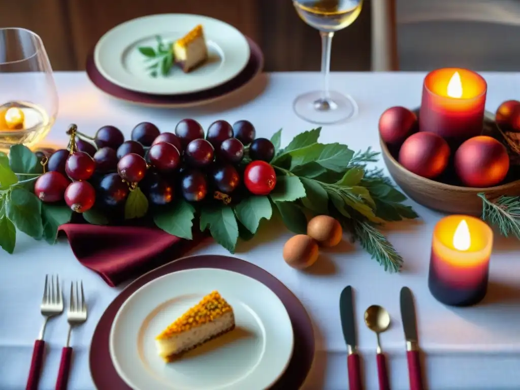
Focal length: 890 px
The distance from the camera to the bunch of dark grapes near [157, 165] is 117cm.
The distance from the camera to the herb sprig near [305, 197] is 119cm.
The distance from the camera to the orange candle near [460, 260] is 105cm.
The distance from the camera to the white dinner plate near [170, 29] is 160cm.
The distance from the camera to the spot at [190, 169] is 119cm.
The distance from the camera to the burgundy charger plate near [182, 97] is 143cm.
